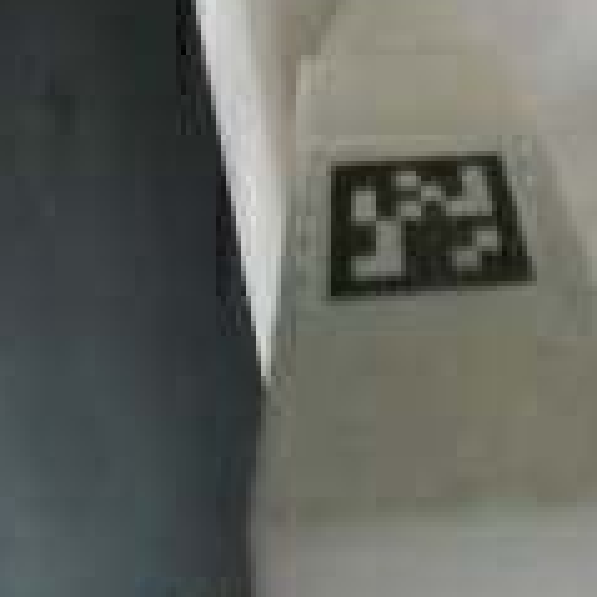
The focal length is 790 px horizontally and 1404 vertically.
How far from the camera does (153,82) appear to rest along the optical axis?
0.483 ft

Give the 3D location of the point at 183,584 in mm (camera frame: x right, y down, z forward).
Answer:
(-24, 34, 175)

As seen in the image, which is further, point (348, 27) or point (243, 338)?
point (243, 338)

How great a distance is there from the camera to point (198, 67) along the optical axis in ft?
0.48

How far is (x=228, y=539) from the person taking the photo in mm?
171

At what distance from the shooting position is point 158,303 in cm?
15.8

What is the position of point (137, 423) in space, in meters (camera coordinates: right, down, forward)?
(-0.032, 0.014, 0.165)

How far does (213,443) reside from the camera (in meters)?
0.17

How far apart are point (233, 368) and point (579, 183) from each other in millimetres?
71

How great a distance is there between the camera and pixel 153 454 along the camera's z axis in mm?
167

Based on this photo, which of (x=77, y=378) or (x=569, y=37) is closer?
(x=569, y=37)

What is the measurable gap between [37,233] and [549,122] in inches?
3.81

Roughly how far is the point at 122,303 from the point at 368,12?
59 mm

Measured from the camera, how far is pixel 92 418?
165mm

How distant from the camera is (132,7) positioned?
5.66 inches

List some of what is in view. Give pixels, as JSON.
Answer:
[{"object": "leg", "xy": [438, 449]}]

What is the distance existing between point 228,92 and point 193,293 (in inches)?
1.48
